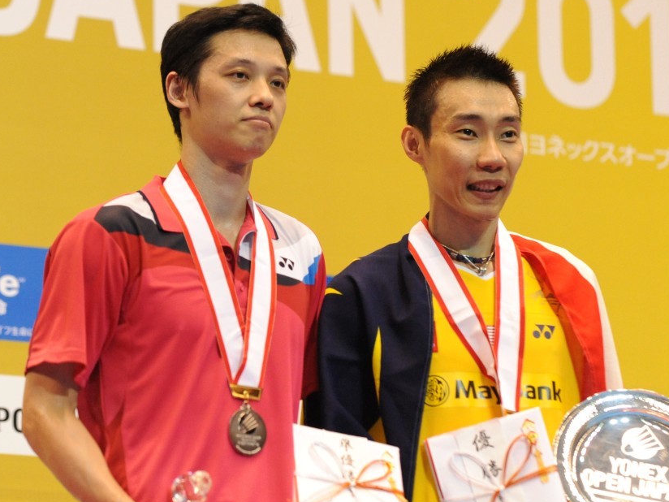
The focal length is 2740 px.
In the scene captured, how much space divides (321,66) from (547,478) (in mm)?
3084

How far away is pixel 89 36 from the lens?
25.0ft

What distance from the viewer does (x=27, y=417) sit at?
487cm

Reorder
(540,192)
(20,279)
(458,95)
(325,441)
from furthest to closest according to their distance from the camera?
(540,192) > (20,279) > (458,95) > (325,441)

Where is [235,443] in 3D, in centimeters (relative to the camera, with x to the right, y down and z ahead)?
(-18, 35, 498)

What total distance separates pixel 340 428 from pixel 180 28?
888 millimetres

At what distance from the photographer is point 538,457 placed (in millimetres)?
5335

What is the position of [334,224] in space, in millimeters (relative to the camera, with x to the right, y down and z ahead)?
(-1, -77, 8040)

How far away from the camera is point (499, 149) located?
5.94 m

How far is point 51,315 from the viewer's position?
4927mm

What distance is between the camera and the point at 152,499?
485 cm

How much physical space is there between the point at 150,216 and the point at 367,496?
0.68m

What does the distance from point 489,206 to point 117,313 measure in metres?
1.16

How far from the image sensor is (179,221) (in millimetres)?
5277

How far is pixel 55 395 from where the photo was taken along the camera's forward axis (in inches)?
192

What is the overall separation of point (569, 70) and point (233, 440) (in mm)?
4090

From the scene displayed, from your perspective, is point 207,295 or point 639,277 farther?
point 639,277

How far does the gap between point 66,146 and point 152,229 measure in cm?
231

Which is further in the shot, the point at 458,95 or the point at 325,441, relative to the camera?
the point at 458,95

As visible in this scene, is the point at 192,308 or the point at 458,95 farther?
the point at 458,95

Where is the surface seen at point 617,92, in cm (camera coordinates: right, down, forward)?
(92, -52, 894)

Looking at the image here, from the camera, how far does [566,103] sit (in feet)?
28.8

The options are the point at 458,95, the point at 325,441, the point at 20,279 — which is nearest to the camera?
the point at 325,441
